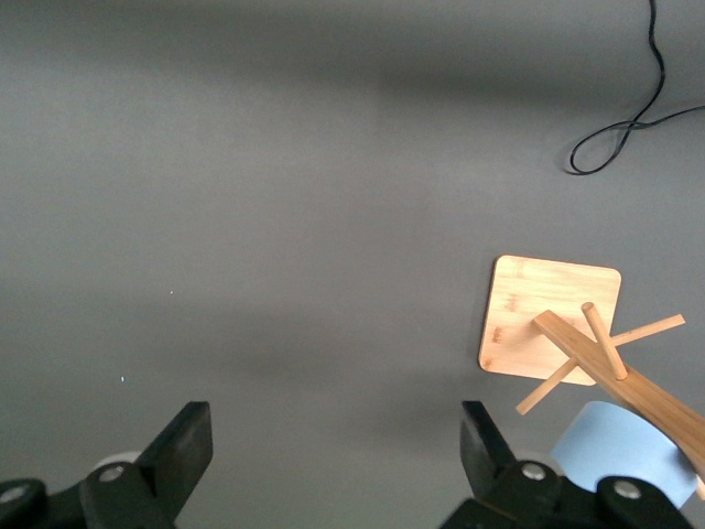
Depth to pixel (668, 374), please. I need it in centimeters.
Close to 57.1 centimeters.
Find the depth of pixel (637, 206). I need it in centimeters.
About 54.7 centimeters.
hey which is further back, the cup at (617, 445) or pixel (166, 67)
I'd go with pixel (166, 67).
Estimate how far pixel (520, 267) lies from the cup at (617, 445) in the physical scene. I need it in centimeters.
It comes to 30.9 centimeters.
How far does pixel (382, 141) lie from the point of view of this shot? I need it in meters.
Around 0.563 meters.
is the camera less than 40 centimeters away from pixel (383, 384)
no
